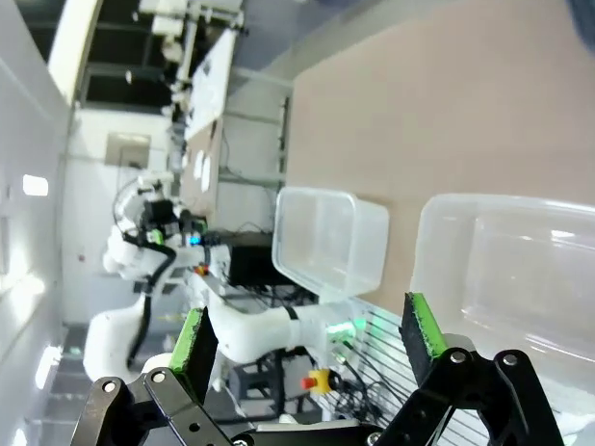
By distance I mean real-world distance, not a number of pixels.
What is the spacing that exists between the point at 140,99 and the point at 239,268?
464.6 centimetres

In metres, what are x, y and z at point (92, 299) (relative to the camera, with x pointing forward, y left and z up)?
(5.250, 3.567, -1.317)

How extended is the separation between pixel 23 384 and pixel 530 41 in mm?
4725

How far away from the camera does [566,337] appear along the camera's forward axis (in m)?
0.34

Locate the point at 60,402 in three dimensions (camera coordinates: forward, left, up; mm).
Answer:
(3275, 3031, -2278)

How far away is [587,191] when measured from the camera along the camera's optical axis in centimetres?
32.5

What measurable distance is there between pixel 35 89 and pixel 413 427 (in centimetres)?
524.9

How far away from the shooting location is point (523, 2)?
377mm

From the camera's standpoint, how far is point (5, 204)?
9.667 feet

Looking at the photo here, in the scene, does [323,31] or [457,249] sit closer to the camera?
[457,249]

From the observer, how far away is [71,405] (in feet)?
10.87

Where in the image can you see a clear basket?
(527, 231)

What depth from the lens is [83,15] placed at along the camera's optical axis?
427.2cm

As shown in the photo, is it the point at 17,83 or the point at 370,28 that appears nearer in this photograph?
the point at 370,28

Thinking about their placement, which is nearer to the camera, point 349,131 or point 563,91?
point 563,91

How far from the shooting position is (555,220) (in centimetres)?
36.9

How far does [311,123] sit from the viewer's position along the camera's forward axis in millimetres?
955

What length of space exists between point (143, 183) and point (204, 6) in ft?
17.25
